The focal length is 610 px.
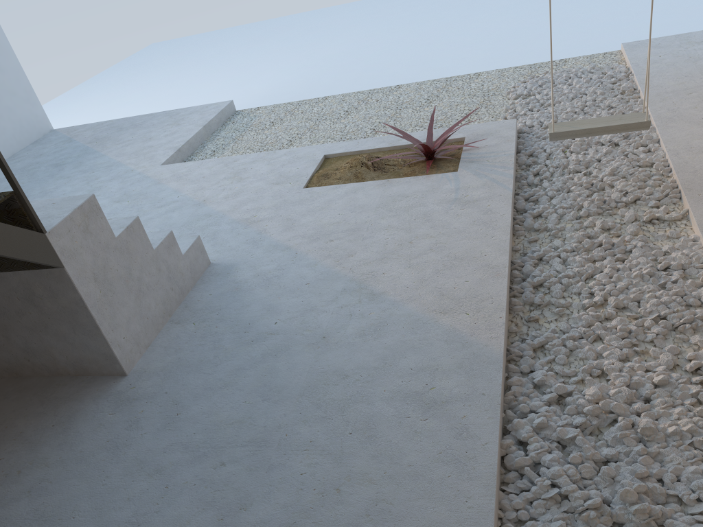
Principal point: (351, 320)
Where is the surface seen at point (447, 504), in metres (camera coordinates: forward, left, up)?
(1.82, -0.29, -0.55)

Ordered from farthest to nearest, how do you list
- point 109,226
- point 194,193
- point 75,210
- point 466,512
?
1. point 194,193
2. point 109,226
3. point 75,210
4. point 466,512

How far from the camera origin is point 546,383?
7.32 ft

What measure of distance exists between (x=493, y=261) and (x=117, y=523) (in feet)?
6.23

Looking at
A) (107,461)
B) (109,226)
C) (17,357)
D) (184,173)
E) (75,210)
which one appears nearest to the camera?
(107,461)

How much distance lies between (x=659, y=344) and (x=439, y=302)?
87 centimetres

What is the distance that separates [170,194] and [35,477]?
263 cm

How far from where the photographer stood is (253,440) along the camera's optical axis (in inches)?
87.2

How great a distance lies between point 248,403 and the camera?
239cm

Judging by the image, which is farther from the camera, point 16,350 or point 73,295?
point 16,350

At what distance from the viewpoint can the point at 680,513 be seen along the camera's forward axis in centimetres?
174

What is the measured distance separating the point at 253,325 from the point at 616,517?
171 cm

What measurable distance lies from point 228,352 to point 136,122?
4.66m

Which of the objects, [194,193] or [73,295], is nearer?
[73,295]

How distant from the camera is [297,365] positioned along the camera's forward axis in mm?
2514

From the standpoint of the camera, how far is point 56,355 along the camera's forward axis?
2.75 metres

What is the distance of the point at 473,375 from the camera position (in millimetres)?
2241

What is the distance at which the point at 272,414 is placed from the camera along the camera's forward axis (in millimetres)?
2310

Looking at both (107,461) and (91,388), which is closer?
(107,461)

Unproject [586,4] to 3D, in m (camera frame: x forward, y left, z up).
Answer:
(9.30, -3.61, 4.86)

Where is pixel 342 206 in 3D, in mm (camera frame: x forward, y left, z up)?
(3650, 52, 690)

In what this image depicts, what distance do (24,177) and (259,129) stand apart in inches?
88.3

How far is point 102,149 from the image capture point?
584 cm
